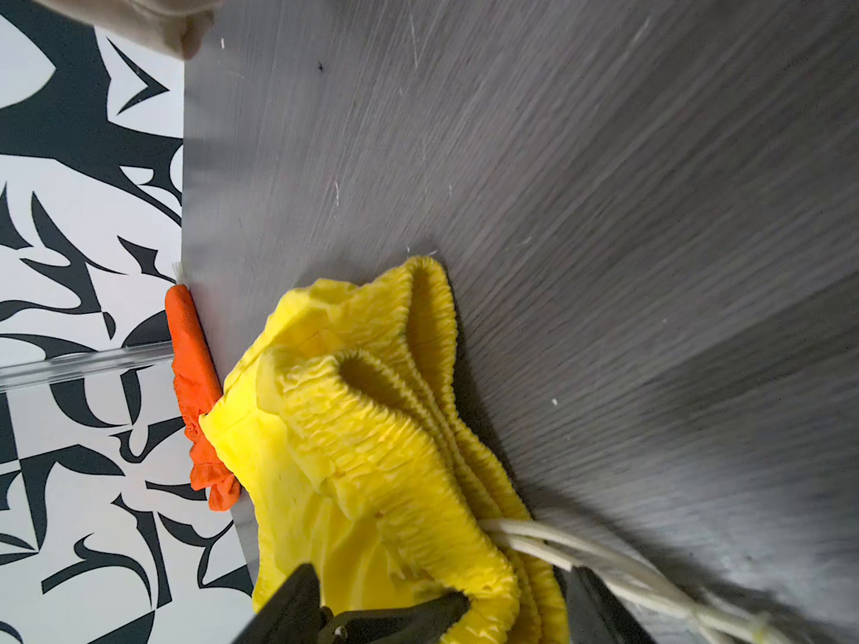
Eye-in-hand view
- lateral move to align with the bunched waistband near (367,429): Left by 2.6 centimeters
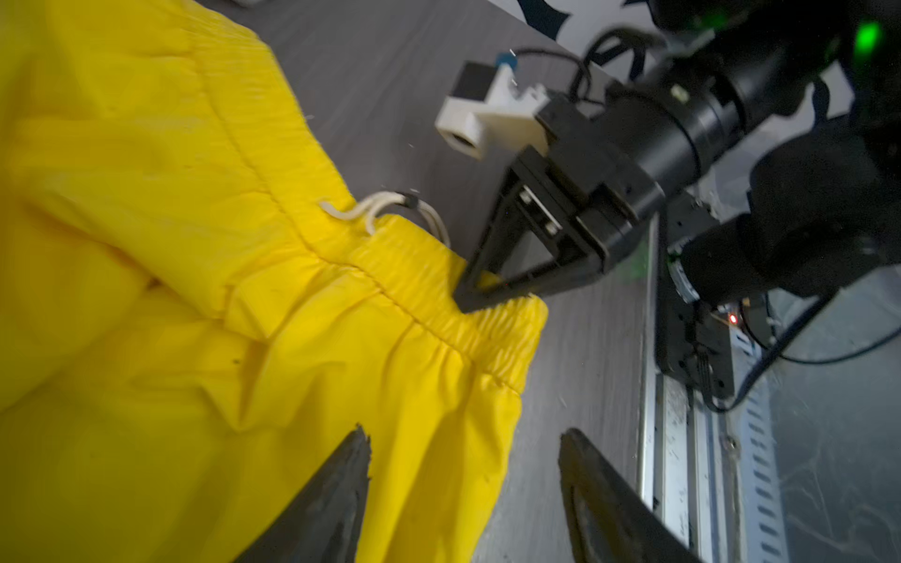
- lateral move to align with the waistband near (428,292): Left by 1.7 centimeters
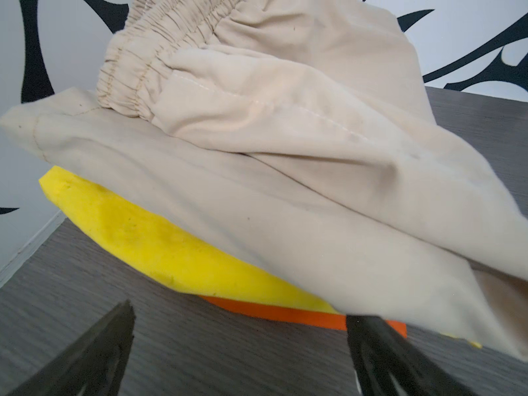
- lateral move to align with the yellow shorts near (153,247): Left by 4.8 centimeters
